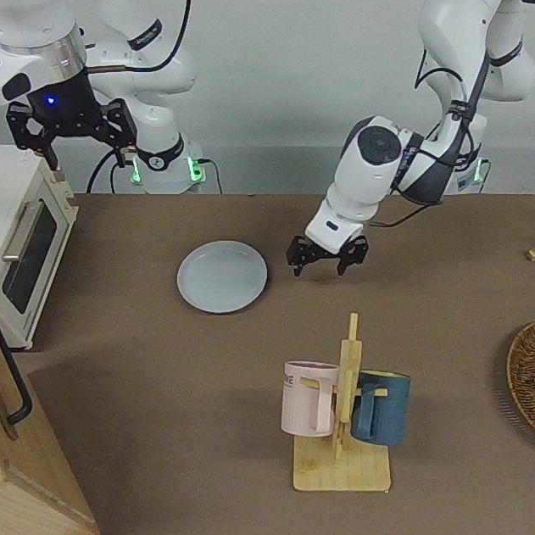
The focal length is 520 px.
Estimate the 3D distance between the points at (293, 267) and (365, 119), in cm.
30.8
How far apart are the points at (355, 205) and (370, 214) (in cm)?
4.1
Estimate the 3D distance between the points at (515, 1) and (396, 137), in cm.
45.2
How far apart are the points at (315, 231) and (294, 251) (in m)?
0.12
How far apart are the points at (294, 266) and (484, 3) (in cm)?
53.5
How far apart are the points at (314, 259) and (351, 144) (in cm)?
25.9
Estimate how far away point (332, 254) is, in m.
0.98
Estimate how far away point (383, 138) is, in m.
0.77
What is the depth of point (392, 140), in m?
0.77
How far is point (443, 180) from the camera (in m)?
0.83
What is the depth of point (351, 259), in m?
1.02
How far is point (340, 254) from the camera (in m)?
0.97
